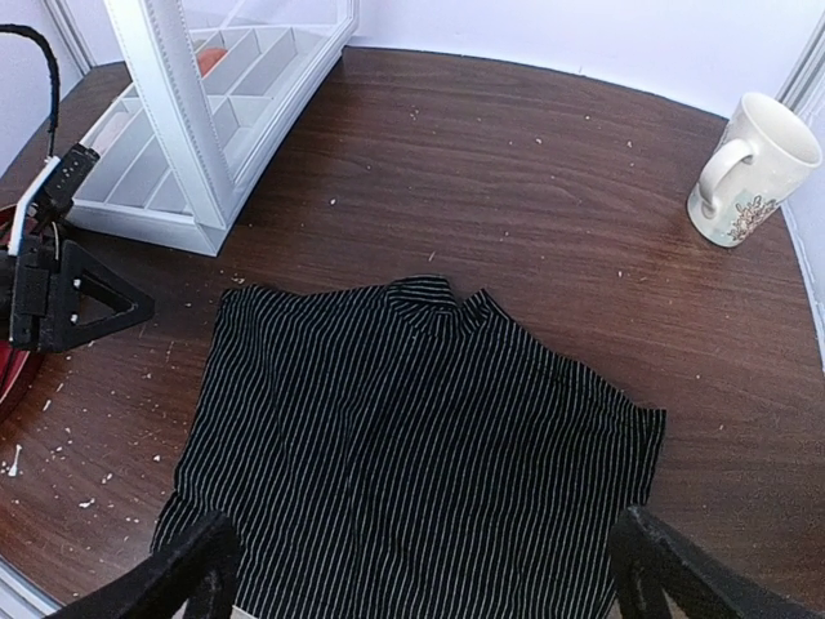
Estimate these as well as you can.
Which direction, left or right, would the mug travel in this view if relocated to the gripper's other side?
Left.
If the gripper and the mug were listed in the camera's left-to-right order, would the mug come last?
Yes.
